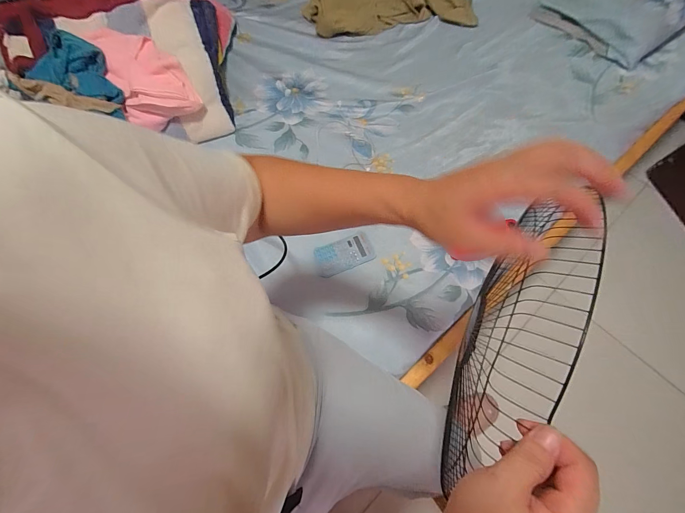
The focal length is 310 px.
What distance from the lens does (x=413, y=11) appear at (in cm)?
93.7

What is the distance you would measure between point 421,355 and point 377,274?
18.2 centimetres

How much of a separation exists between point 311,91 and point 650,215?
3.972 feet

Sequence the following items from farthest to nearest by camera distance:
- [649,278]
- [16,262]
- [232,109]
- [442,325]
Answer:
[649,278] > [232,109] > [442,325] > [16,262]

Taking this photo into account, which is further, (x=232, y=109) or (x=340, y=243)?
(x=232, y=109)

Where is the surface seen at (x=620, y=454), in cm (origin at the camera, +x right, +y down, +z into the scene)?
(76.5, 54.6, 86.7)

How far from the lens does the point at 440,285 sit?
2.143 ft

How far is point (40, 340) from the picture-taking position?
0.16m

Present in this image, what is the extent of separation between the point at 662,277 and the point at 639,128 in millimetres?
556

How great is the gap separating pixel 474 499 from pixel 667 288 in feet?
4.19

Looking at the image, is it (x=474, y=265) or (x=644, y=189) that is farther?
(x=644, y=189)

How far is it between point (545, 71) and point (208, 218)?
1030mm

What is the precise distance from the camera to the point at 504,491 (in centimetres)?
18.7

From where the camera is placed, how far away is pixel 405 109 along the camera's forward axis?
2.672 feet

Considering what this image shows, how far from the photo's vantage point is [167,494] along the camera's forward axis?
206 mm

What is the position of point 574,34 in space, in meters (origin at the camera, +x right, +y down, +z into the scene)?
(0.666, -0.637, 0.904)

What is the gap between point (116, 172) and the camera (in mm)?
180

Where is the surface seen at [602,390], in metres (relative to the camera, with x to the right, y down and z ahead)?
(0.770, 0.397, 0.934)

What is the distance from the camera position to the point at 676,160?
1.04m

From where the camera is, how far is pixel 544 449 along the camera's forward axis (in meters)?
0.20

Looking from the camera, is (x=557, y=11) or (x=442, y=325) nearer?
(x=442, y=325)

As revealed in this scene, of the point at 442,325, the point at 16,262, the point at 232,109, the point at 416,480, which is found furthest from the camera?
the point at 232,109

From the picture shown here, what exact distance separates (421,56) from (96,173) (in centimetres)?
93.8
